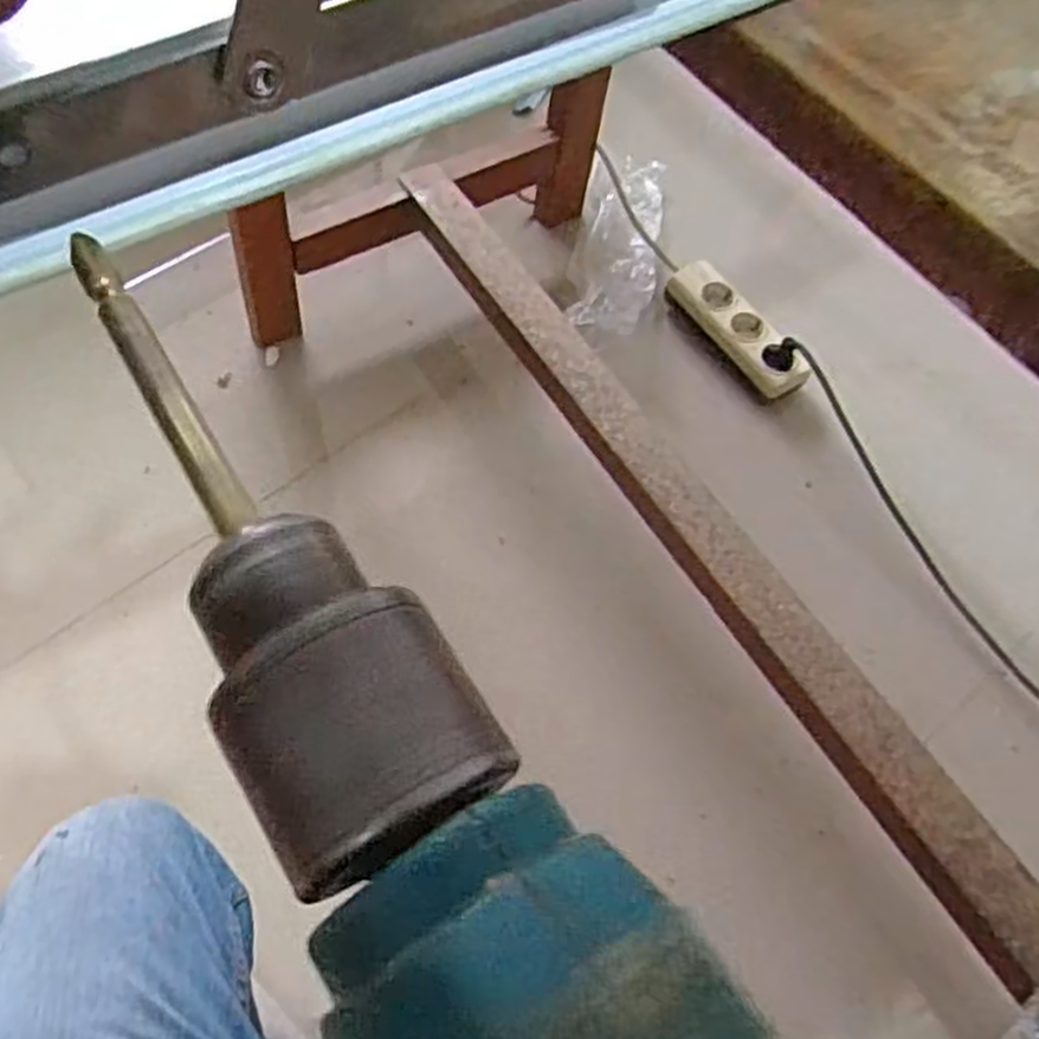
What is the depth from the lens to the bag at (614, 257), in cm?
110.7
